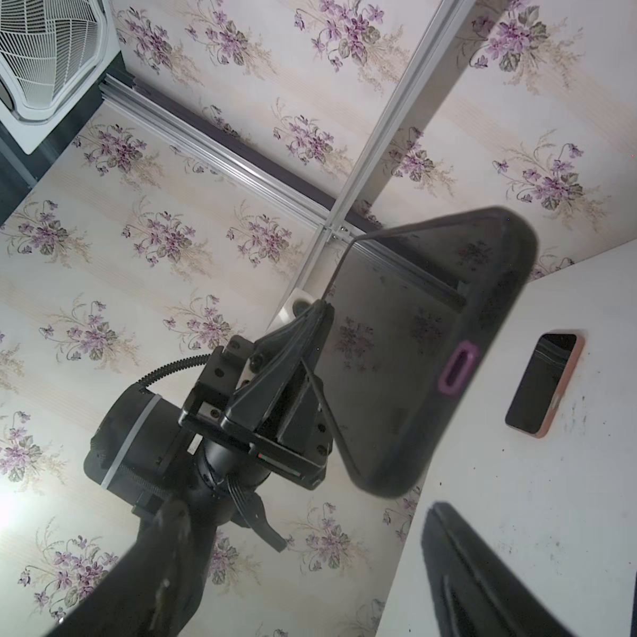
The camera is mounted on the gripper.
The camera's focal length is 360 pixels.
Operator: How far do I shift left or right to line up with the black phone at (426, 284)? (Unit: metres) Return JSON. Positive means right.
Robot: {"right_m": 0.035}
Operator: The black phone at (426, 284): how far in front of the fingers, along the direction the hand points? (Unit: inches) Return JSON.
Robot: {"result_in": 1.2}
